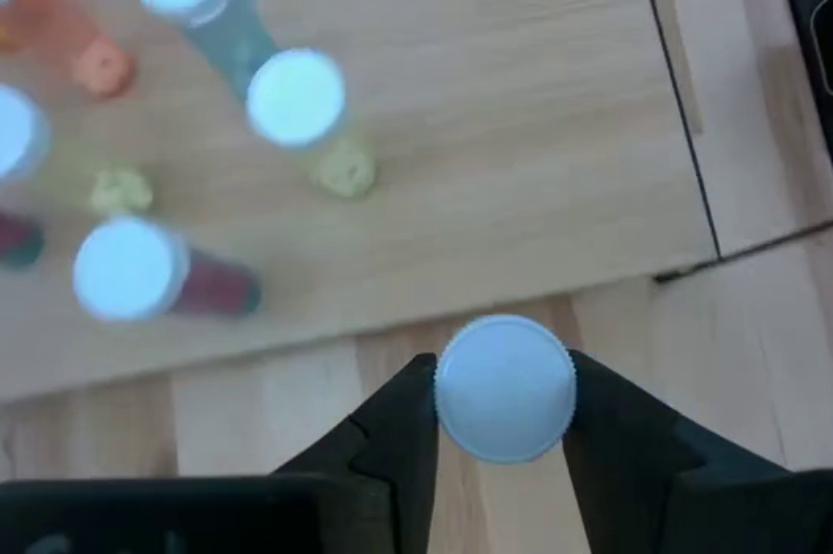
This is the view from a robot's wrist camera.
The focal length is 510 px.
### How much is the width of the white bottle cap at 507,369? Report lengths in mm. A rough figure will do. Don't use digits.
Twenty-five millimetres.

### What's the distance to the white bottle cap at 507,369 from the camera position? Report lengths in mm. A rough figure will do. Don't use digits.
Ninety-one millimetres.

